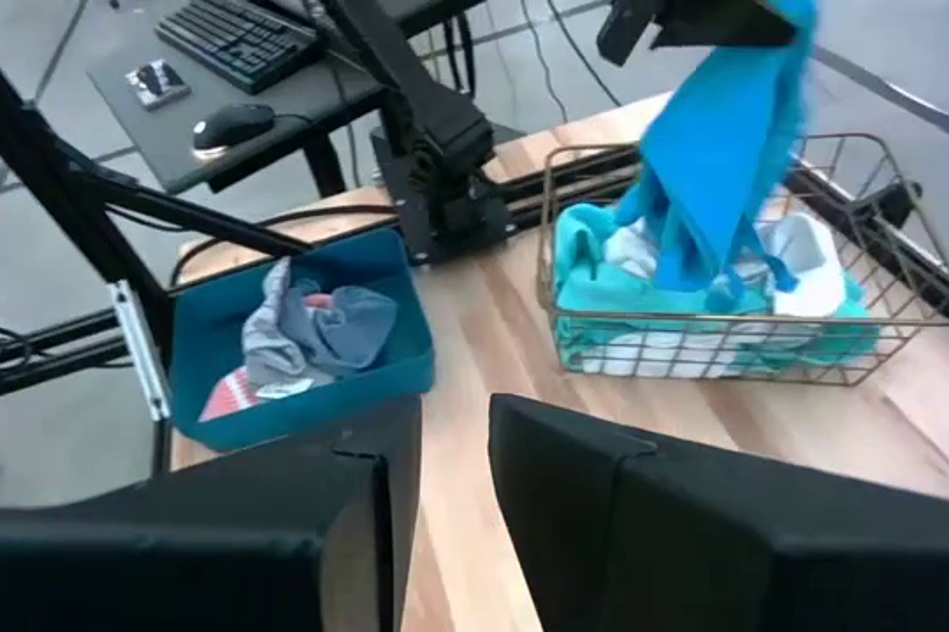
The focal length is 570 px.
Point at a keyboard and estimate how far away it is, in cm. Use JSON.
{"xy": [250, 44], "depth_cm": 98.0}
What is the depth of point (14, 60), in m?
3.997
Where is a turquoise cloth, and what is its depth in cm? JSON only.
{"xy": [714, 146], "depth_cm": 39.3}
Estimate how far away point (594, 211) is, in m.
0.531
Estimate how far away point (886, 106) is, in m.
2.006
